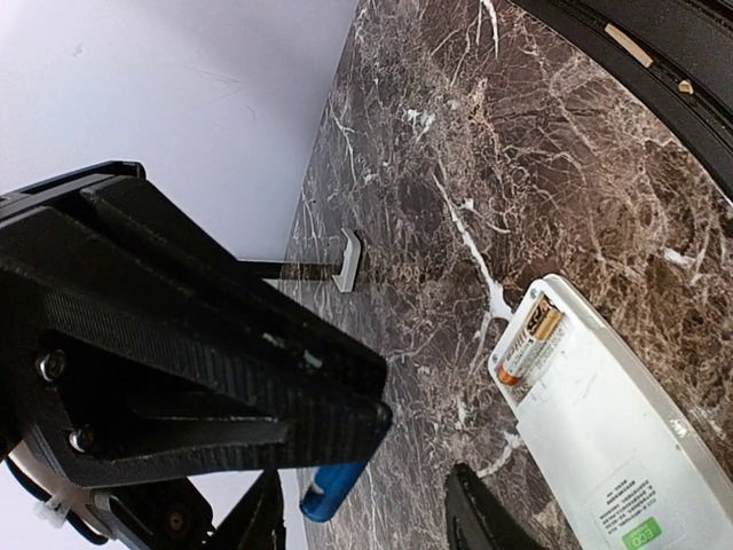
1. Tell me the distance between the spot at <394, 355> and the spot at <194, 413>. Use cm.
22.6 cm.
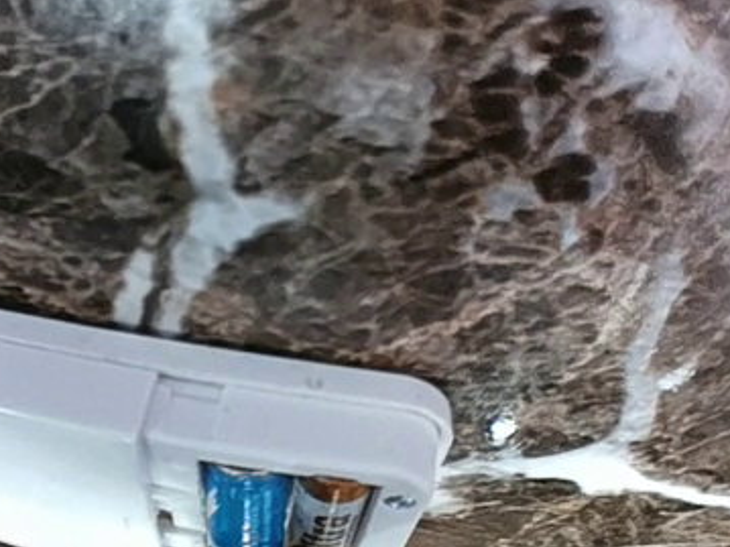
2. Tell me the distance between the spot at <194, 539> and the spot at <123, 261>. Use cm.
4.3 cm.
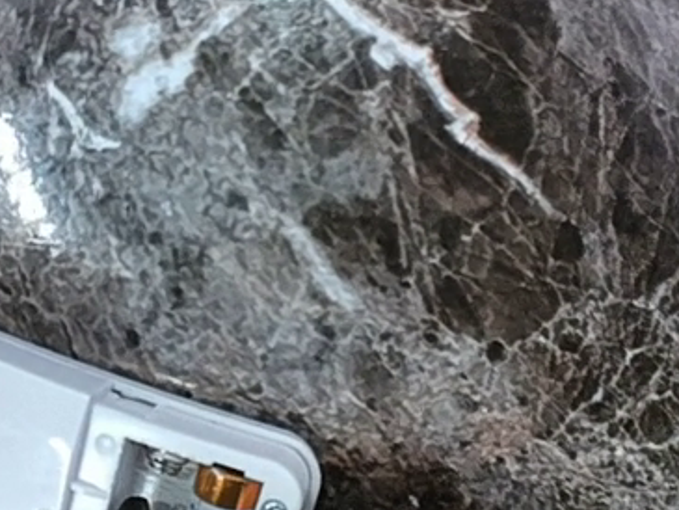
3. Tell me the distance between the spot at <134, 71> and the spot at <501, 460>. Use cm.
9.0 cm.
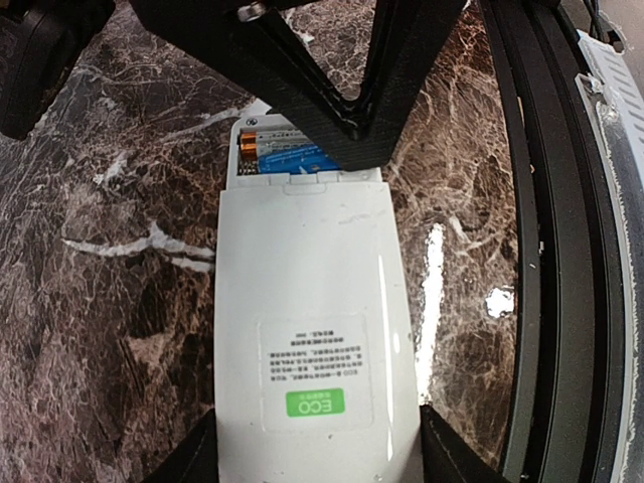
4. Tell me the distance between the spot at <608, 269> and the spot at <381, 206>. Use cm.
10.8 cm.
